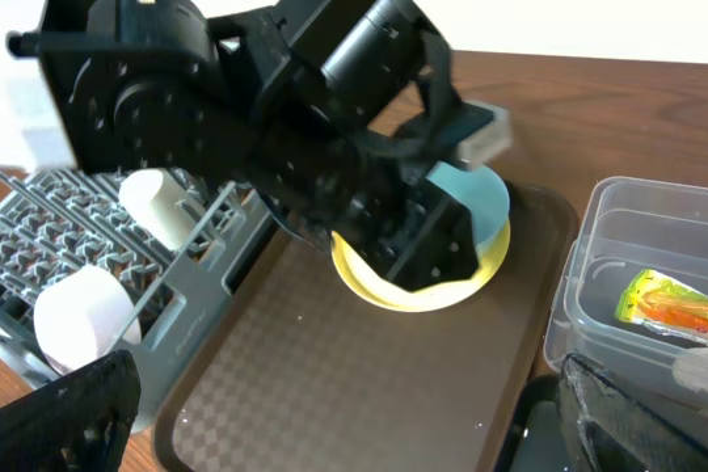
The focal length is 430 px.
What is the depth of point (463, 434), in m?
0.344
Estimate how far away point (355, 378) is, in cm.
39.5
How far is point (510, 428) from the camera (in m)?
0.331
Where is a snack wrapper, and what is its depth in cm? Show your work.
Pixel: (665, 306)
Endpoints: (683, 337), (699, 291)
Apparent span = sqrt((699 - 683)^2 + (337 - 291)^2) = 49 px
Physical span ≈ 3.8 cm
Depth = focal length * physical span / apparent span = 430 * 3.8 / 49 = 33.3 cm
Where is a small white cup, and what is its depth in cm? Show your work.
Pixel: (85, 306)
Endpoints: (38, 342), (126, 292)
Apparent span = sqrt((126 - 38)^2 + (342 - 292)^2) = 101 px
Physical span ≈ 9.8 cm
Depth = focal length * physical span / apparent span = 430 * 9.8 / 101 = 41.7 cm
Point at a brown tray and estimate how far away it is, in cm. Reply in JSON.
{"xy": [333, 384], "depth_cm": 39.6}
